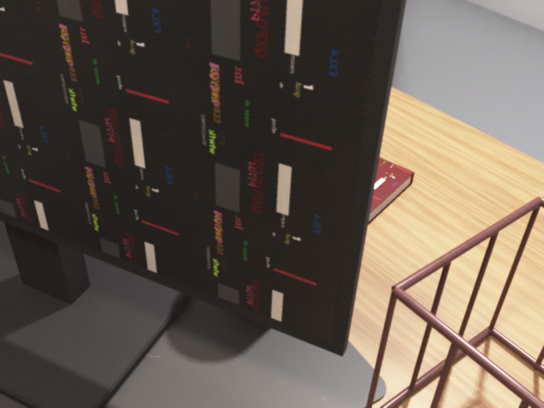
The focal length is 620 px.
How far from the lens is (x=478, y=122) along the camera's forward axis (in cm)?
228.0

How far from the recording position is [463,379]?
19.90 inches

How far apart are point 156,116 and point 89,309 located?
24.4 centimetres

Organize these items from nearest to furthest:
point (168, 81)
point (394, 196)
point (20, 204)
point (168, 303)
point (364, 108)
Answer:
point (364, 108) < point (168, 81) < point (20, 204) < point (168, 303) < point (394, 196)

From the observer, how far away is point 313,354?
51.7cm

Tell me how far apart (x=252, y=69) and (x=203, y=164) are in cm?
7.3

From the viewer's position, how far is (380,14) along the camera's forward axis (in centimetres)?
26.4

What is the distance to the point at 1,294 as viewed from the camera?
544 mm

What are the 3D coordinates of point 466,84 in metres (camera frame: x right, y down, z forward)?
(0.781, -0.480, 2.510)

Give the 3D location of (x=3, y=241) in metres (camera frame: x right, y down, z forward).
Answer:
(-0.257, 0.036, 0.596)

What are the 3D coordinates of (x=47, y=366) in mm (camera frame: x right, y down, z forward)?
(-175, 127, 486)

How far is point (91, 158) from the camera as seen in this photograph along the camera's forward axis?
1.313 ft

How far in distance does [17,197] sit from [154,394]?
0.182 m

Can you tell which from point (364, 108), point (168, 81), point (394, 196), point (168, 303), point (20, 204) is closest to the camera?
point (364, 108)

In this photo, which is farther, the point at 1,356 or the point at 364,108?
the point at 1,356

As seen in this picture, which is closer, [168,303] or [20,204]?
[20,204]

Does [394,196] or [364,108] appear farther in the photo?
[394,196]

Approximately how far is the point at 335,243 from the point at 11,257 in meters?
0.363

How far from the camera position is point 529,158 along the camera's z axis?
76.6 centimetres

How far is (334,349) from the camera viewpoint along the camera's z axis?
15.76 inches

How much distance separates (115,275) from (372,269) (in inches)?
9.51

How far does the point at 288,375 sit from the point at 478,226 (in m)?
0.282

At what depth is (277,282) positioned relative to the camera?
0.387 meters
